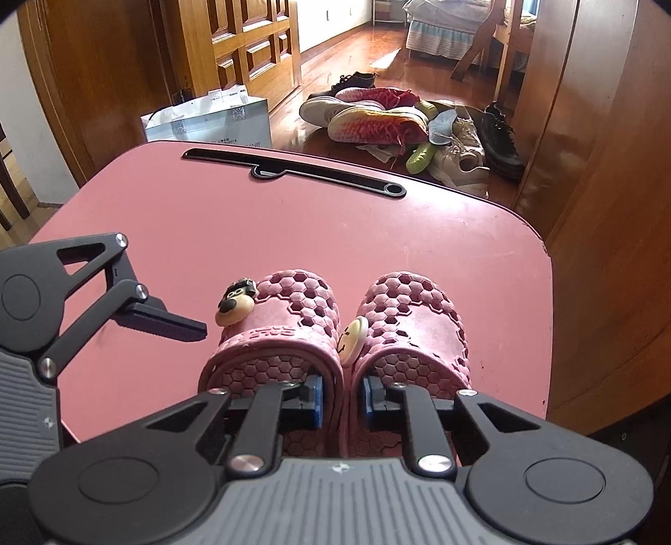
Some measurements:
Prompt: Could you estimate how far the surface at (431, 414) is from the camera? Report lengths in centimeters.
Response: 7.8

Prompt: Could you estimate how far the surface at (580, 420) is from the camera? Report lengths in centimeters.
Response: 18.1

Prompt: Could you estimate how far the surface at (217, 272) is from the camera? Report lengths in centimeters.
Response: 24.3

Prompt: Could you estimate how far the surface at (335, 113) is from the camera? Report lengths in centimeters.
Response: 86.8

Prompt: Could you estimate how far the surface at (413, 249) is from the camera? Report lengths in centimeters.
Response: 25.3

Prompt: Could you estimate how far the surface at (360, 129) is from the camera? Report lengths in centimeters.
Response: 81.3

